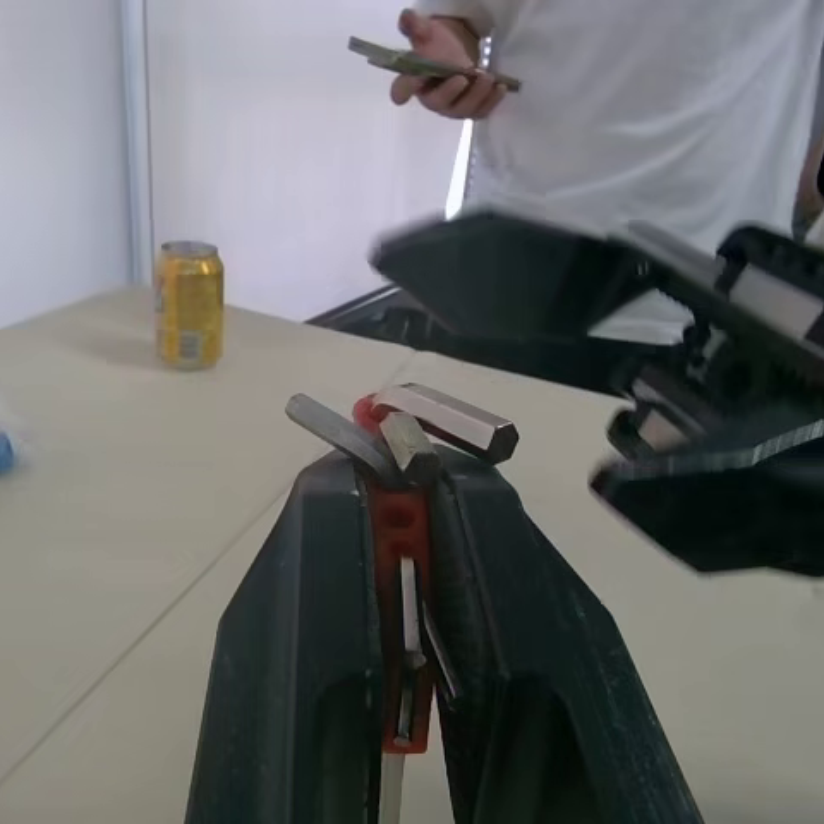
Based on the photo, the length of the yellow can at x=187, y=304 is estimated at 0.12 metres.
The yellow can at x=187, y=304 is roughly 0.06 metres across.
In the depth comparison of the person at x=636, y=122 and the yellow can at x=187, y=304, the closer one is the yellow can.
